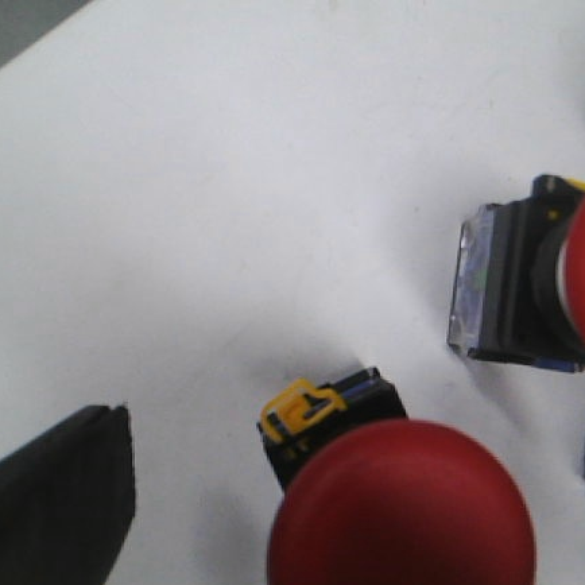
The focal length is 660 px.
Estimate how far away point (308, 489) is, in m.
0.092
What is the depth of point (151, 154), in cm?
16.3
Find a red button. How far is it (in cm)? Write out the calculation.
Location: (402, 546)
Opposite edges: (272, 533), (531, 533)
Apparent size = 531 - 272 = 259 px
True size ≈ 3.7 cm
Depth = focal length * true size / apparent size = 660 * 3.7 / 259 = 9.4 cm
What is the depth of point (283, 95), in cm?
16.8
